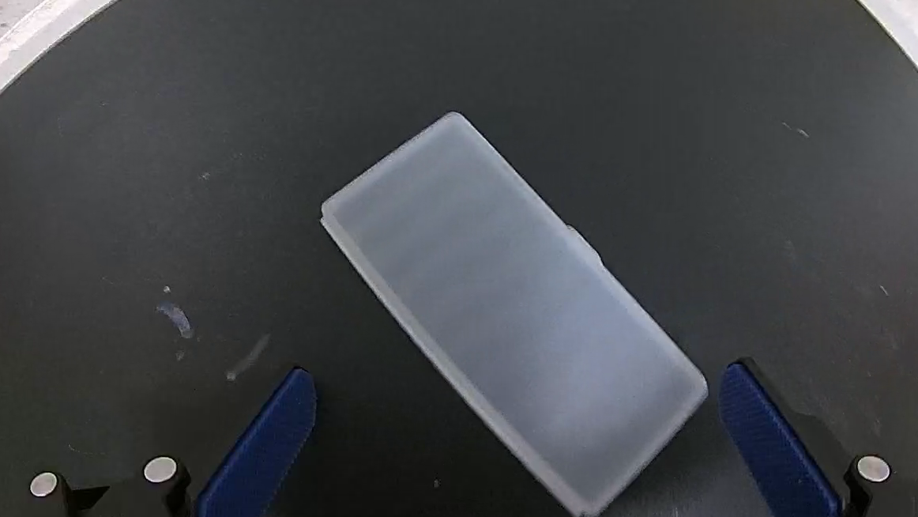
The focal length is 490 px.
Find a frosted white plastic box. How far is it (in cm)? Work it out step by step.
Pixel: (515, 309)
Edges: (443, 373), (589, 246)
Size in the image = √((589 − 443)² + (373 − 246)²) = 194 px
Physical size ≈ 5.1 cm
Distance from the camera = focal length × physical size ÷ size in the image = 490 × 5.1 ÷ 194 = 12.9 cm
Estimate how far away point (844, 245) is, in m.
0.157
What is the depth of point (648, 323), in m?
0.126
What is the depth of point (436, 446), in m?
0.113
